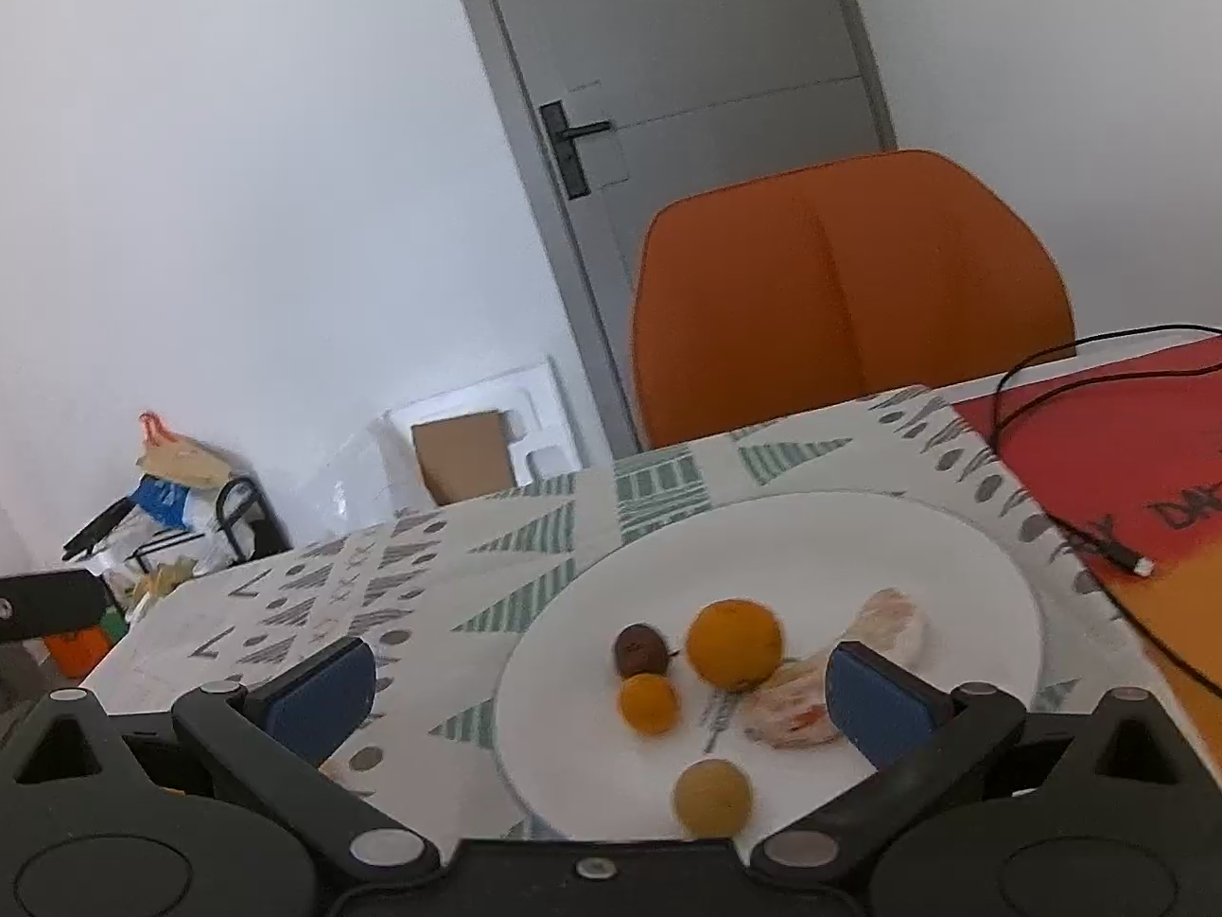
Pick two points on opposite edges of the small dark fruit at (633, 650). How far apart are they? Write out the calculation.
Physical size ≈ 2.4 cm
Edges: (612, 653), (668, 647)
Size in the image = sqrt((668 - 612)^2 + (653 - 647)^2) = 56 px
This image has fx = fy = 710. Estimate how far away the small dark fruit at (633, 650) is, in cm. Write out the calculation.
Depth = focal length * physical size / size in the image = 710 * 2.4 / 56 = 30.4 cm
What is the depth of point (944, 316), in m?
0.679
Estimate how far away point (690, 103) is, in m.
1.464
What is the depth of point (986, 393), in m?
0.461
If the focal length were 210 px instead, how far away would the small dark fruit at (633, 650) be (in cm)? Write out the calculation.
Depth = focal length * physical size / size in the image = 210 * 2.4 / 56 = 9.0 cm
